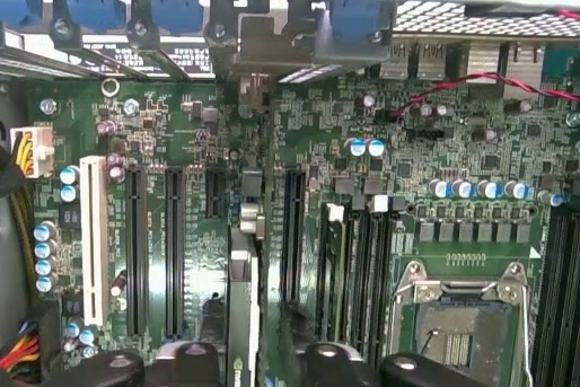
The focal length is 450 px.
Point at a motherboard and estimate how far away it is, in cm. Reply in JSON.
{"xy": [204, 207], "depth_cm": 23.3}
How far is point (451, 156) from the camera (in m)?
0.231
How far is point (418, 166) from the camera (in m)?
0.232
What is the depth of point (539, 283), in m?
0.244
